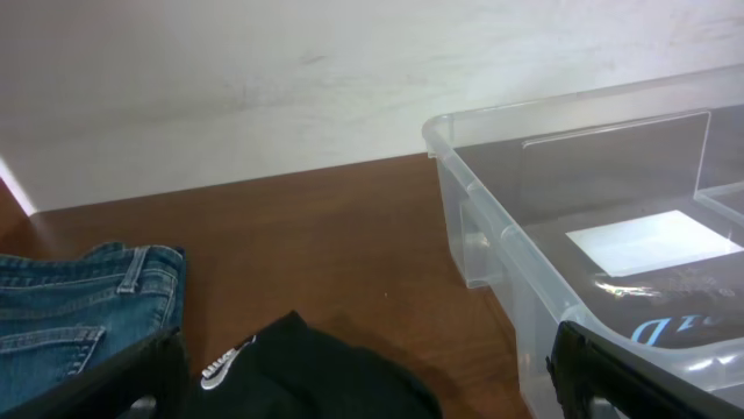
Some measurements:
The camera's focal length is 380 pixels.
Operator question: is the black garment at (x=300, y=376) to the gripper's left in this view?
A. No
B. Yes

B

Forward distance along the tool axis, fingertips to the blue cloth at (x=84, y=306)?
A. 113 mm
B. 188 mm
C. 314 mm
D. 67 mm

B

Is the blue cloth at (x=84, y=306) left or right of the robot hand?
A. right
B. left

B

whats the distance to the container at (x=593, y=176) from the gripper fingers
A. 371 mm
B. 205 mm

A

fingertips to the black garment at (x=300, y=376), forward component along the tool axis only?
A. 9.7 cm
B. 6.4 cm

A

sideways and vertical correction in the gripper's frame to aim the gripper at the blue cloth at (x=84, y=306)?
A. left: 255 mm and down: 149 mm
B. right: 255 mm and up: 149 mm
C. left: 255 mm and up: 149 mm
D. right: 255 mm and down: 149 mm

A

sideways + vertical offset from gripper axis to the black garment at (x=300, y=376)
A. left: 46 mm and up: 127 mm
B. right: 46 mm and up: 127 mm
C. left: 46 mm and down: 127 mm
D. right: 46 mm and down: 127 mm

C

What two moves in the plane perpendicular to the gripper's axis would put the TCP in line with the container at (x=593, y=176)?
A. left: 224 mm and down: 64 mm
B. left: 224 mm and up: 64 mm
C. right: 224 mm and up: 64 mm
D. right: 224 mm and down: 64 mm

D

